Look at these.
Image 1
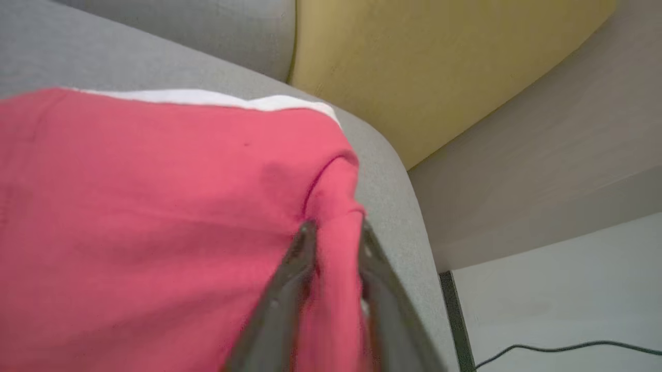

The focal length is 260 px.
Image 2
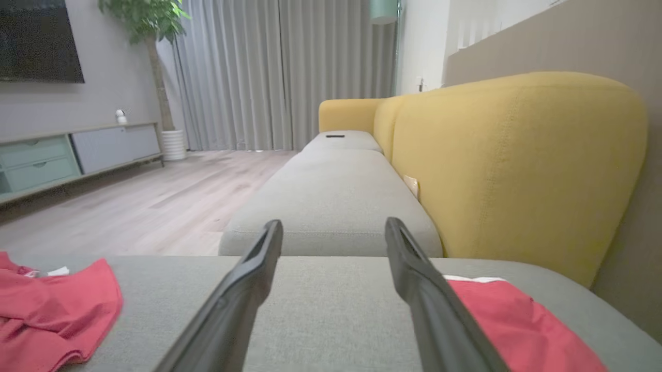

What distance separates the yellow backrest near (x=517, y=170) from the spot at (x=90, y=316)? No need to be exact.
679 millimeters
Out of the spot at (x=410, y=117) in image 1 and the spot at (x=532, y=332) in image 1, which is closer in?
The spot at (x=410, y=117) in image 1
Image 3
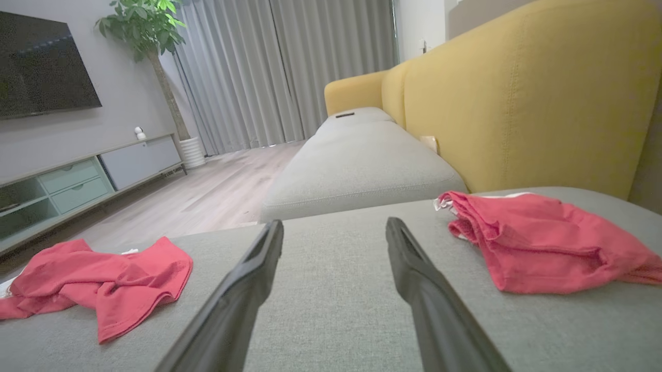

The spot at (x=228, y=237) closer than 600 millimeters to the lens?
Yes
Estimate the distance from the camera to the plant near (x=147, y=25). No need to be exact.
2573 millimeters
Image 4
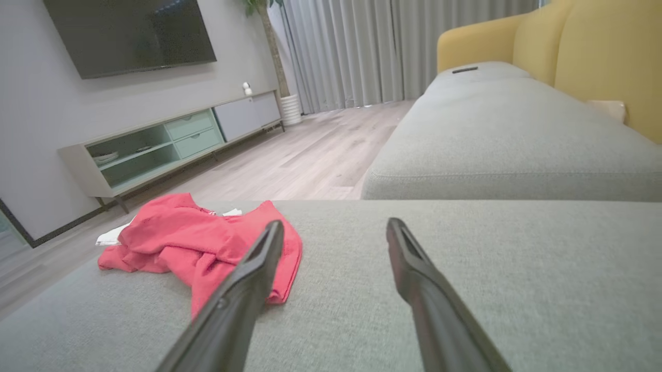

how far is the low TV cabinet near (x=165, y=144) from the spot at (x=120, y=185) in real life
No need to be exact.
425 millimeters
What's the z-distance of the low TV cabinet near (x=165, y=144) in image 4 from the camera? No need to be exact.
1903 millimeters
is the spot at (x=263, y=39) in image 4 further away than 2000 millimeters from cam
Yes
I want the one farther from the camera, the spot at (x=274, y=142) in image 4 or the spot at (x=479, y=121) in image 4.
The spot at (x=274, y=142) in image 4
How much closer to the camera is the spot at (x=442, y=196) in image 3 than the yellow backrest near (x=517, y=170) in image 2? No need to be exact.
116 millimeters
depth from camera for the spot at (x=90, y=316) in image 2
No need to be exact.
291 millimeters
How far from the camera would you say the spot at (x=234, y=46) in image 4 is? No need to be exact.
2767 millimeters
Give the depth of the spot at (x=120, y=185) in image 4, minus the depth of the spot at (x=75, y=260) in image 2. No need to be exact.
1240 millimeters
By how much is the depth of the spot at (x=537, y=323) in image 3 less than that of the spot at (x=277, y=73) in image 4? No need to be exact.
2995 millimeters
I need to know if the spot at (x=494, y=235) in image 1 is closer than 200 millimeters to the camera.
No
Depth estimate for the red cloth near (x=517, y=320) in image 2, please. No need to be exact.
260 millimeters
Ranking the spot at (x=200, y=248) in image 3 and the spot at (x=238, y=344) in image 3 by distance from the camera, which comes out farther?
The spot at (x=200, y=248) in image 3
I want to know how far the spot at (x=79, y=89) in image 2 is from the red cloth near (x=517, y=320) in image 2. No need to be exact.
3279 millimeters
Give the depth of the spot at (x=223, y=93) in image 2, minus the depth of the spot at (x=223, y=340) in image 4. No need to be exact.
3443 millimeters
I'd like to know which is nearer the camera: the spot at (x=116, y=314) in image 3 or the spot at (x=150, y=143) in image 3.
The spot at (x=116, y=314) in image 3
